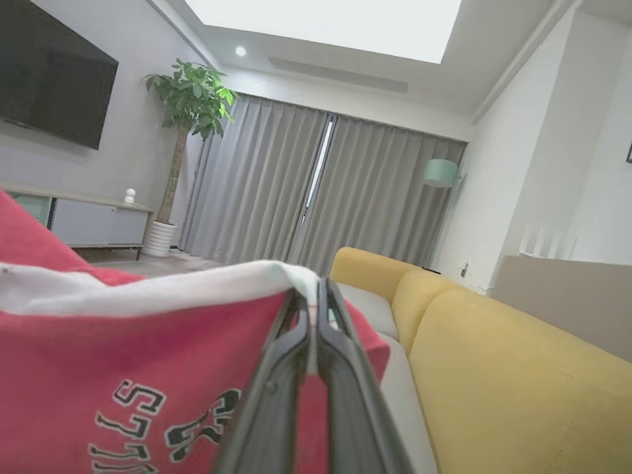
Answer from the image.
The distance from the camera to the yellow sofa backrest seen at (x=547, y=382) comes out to 51 cm.
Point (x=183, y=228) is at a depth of 394 cm.
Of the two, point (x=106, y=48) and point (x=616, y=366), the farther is point (x=106, y=48).
